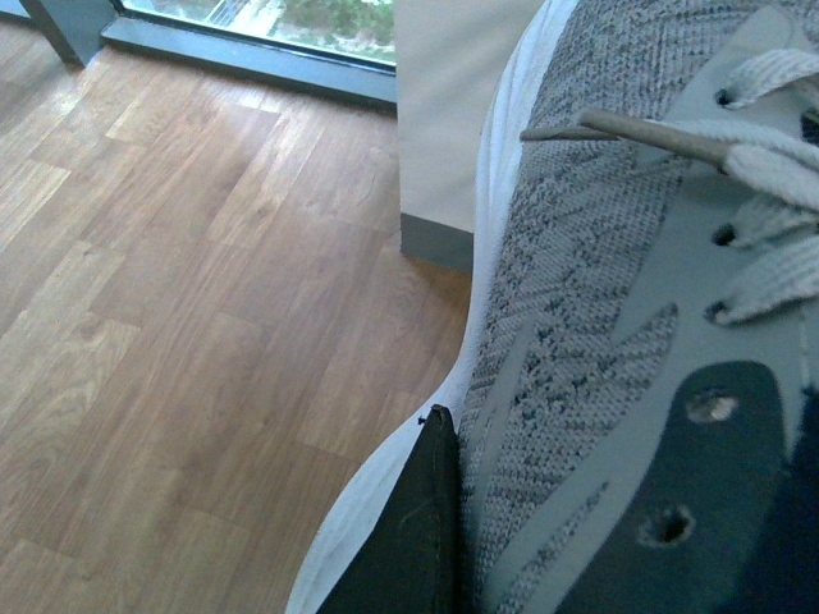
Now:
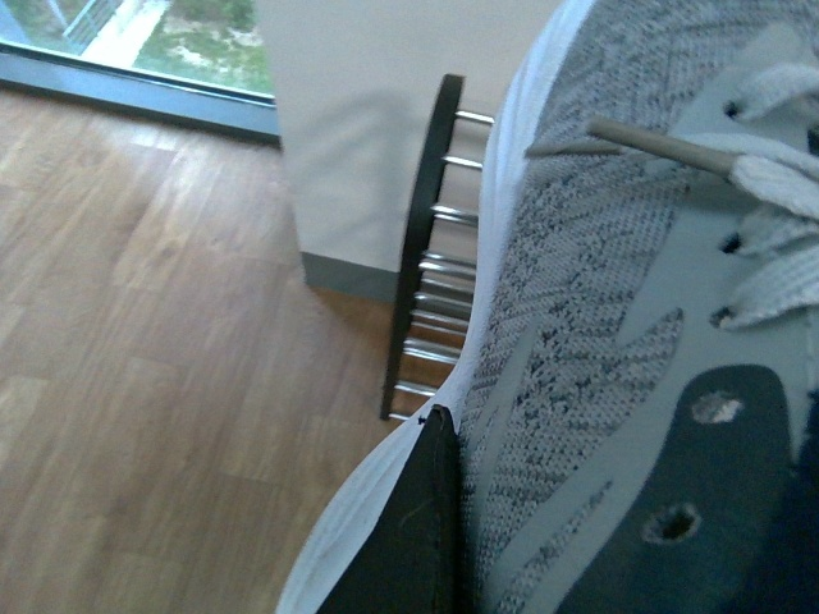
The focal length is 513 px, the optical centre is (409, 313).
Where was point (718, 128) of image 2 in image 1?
moved
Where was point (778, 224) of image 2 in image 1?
moved
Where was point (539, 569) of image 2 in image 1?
on the gripper
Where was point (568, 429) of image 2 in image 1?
on the gripper
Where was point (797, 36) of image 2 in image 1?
moved
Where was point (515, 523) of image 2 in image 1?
on the gripper
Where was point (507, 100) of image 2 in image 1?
moved
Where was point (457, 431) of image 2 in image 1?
on the gripper
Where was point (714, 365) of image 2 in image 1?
on the gripper
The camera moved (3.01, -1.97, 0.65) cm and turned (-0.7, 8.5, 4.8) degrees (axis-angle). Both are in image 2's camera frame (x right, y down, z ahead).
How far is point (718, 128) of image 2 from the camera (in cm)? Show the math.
In image 1: it moved, so can't triangulate
Estimated depth ~ 7.7 cm
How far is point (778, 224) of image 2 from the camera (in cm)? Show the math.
In image 1: it moved, so can't triangulate
Estimated depth ~ 6.3 cm
